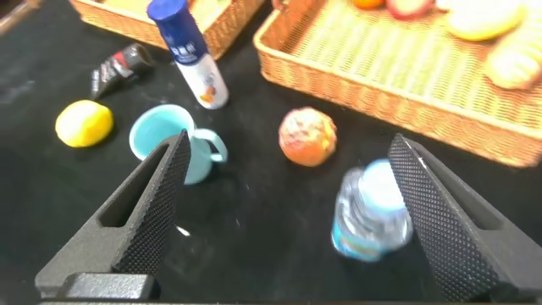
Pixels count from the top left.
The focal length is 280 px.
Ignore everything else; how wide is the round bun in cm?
7.7cm
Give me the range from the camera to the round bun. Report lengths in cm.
34.5cm
